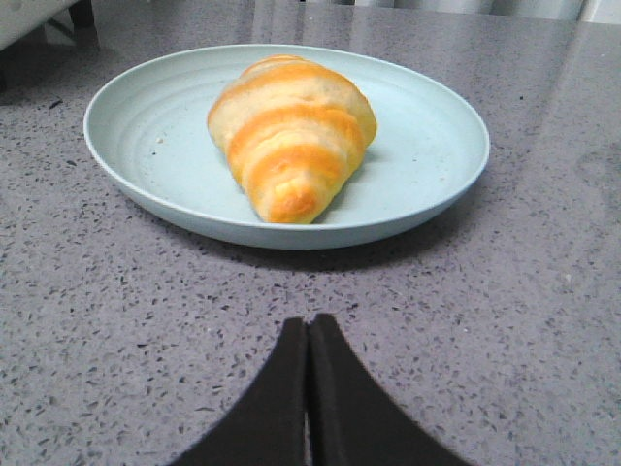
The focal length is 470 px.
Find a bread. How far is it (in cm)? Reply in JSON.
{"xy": [291, 131], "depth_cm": 21.6}
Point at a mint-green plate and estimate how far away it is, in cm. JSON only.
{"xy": [427, 165], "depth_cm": 26.1}
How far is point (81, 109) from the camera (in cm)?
29.5
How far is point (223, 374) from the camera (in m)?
0.155
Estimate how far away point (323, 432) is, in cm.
7.0
